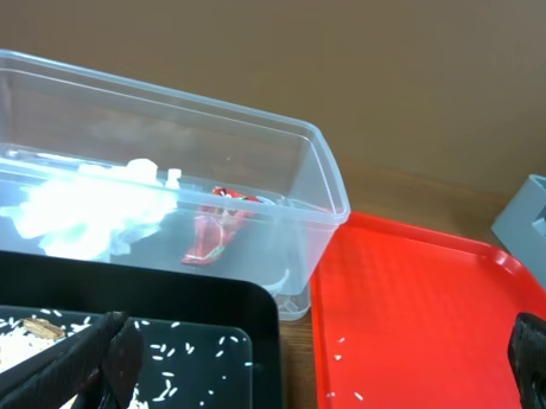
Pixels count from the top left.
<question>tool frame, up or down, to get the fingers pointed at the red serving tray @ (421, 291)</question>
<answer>down</answer>
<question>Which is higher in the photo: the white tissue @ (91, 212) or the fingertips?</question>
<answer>the white tissue @ (91, 212)</answer>
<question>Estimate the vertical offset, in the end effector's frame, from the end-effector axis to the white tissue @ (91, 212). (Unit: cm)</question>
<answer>down: 4.8</answer>
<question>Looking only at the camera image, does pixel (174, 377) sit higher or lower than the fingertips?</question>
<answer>lower</answer>
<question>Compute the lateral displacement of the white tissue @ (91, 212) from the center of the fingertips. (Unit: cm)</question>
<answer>left: 15.4</answer>
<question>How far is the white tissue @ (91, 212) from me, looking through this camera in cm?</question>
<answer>25.3</answer>
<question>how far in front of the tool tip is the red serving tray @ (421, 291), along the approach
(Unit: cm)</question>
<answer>25.4</answer>
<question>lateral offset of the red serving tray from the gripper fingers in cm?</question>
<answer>right: 10.2</answer>
